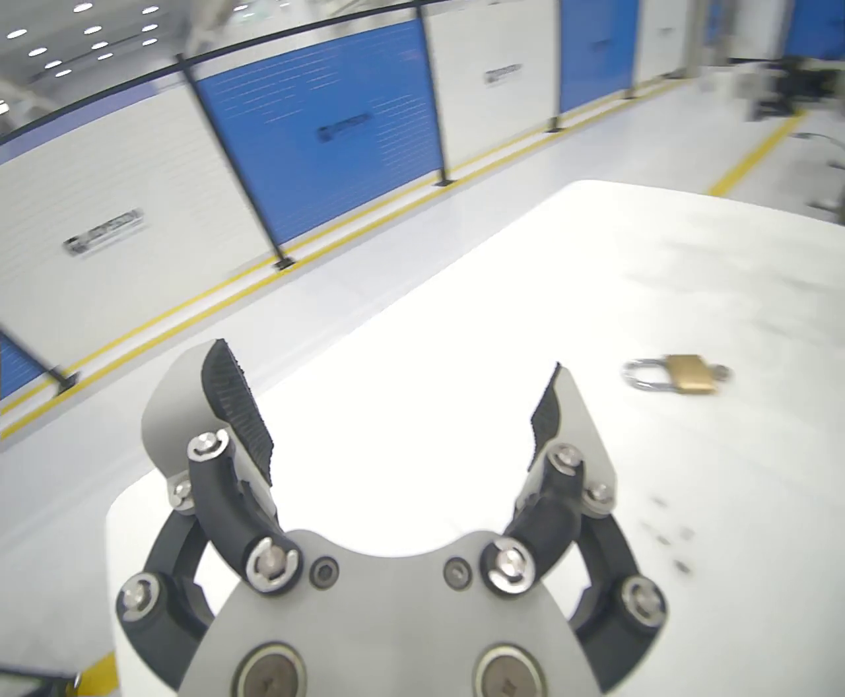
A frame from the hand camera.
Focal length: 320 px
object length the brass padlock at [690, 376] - 100 mm
